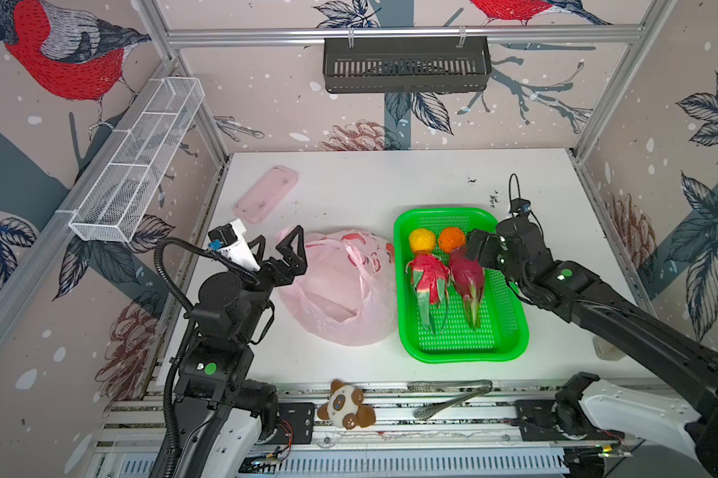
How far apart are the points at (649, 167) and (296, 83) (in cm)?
97.1
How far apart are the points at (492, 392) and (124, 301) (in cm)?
82.6
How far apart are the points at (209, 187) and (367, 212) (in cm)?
54.5
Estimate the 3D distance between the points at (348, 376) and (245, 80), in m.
0.838
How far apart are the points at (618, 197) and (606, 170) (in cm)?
10.5
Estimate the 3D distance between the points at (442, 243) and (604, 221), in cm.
53.9
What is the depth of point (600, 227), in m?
1.071
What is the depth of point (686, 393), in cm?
44.3
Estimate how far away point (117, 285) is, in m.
0.802
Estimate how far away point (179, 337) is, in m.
0.873
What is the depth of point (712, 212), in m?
0.759
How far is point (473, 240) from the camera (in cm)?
74.7
